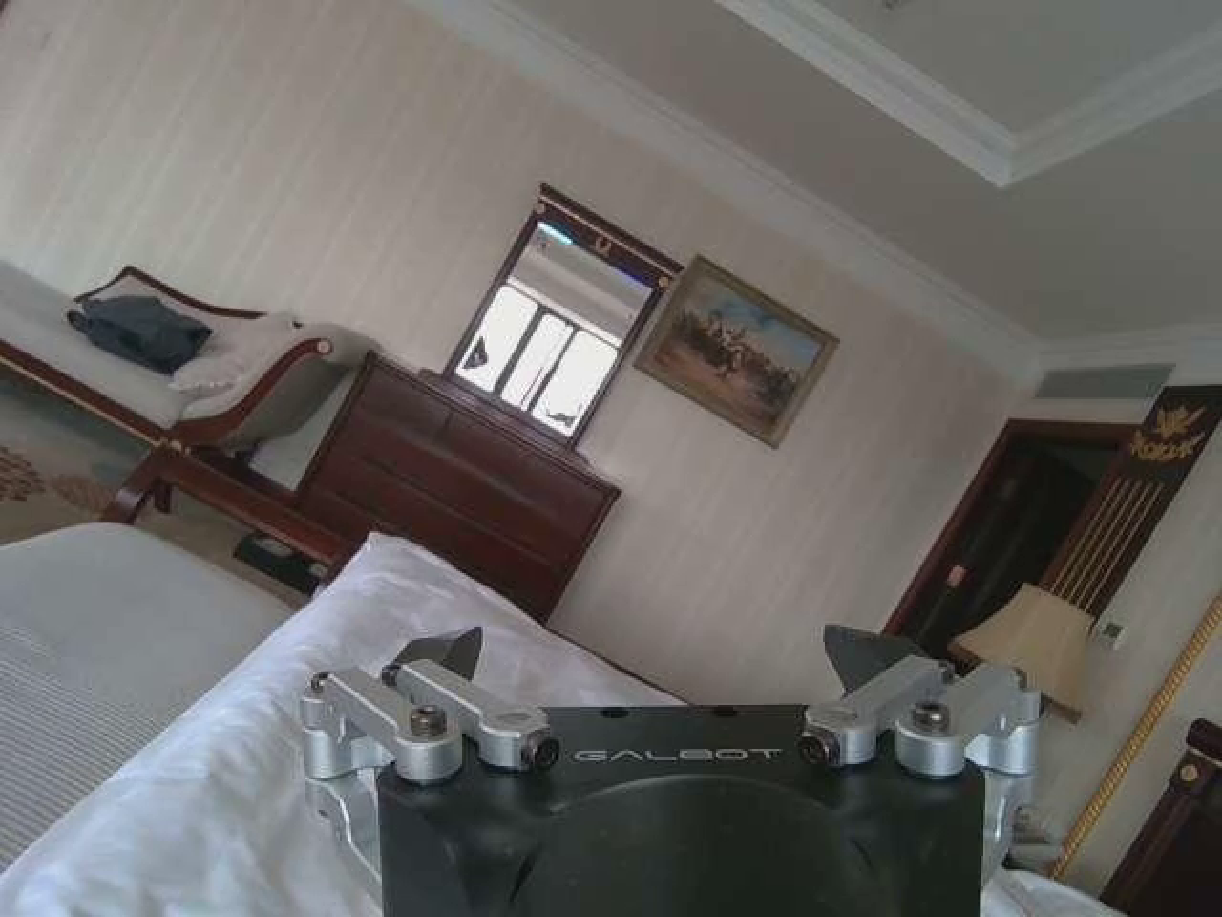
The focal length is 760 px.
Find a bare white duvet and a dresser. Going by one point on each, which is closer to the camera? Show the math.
Bare white duvet: pixel (205, 826), depth ≈ 61.9 cm
Dresser: pixel (417, 459), depth ≈ 303.1 cm
Compare the depths: 61.9 < 303.1
Closer to the camera: bare white duvet
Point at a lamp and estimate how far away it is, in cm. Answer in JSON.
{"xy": [1037, 635], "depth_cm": 236.6}
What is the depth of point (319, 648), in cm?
104.7
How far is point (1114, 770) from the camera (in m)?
2.218
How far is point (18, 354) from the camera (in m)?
2.610
